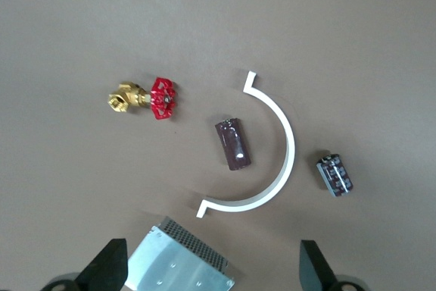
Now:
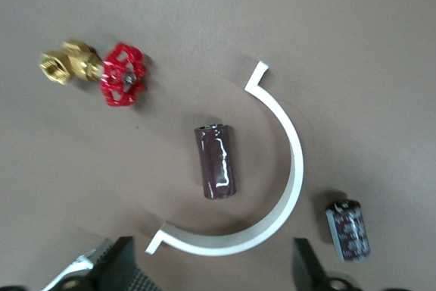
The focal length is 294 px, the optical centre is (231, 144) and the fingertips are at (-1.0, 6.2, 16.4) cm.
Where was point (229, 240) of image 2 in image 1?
[253, 198]
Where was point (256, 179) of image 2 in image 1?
[264, 152]
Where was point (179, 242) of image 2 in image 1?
[218, 205]
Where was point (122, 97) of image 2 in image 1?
[164, 112]
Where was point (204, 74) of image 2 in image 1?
[214, 87]
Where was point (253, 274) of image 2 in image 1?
[275, 222]
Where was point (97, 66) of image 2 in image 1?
[144, 95]
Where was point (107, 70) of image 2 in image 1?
[153, 96]
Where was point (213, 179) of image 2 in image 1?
[233, 156]
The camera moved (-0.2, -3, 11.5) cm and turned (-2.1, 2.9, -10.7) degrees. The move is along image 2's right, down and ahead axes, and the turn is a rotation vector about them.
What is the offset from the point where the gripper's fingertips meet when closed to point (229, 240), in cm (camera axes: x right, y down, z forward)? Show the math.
Same point in image 1: (253, 198)
Lens distortion: small
Without the rotation = (253, 198) rotated by (2.1, -2.9, 10.7) degrees = (229, 189)
Shift in y = 189 - 240 = -51 px
Pixels from centre = 189 - 144 = 45 px
Depth = (focal length × move down - pixels from centre × move ahead) / shift = (294 × (-3) - 45 × 11.5) / (-51) = (-882 - 517.5) / (-51) = -1399.5 / (-51) = 27.4 cm
Right of the camera = (x - centre x) × depth / focal length = (229 - 231) × 27.4 / 294 = -0.2 cm
Down from the camera = (y - centre y) × depth / focal length = (240 - 144) × 27.4 / 294 = 8.9 cm
Offset = (right, down, depth) - fingertips = (-0.2, 8.9, 27.4) - (-1.0, 6.2, 16.4) = (0.8, 2.7, 11.0) cm
Is that point where the fingertips would close? no
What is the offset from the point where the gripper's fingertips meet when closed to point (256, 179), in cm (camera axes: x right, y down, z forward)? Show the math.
Same point in image 1: (264, 152)
Lens distortion: small
Without the rotation = (264, 152) rotated by (2.1, -2.9, 10.7) degrees = (248, 146)
Shift in y = 146 - 179 = -33 px
Pixels from centre = 146 - 144 = 2 px
Depth = (focal length × move down - pixels from centre × move ahead) / shift = (294 × (-3) - 2 × 11.5) / (-33) = (-882 - 23) / (-33) = -905 / (-33) = 27.4 cm
Right of the camera = (x - centre x) × depth / focal length = (256 - 231) × 27.4 / 294 = 2.3 cm
Down from the camera = (y - centre y) × depth / focal length = (179 - 144) × 27.4 / 294 = 3.3 cm
Offset = (right, down, depth) - fingertips = (2.3, 3.3, 27.4) - (-1.0, 6.2, 16.4) = (3.3, -2.9, 11.0) cm
Is that point where the fingertips would close? no
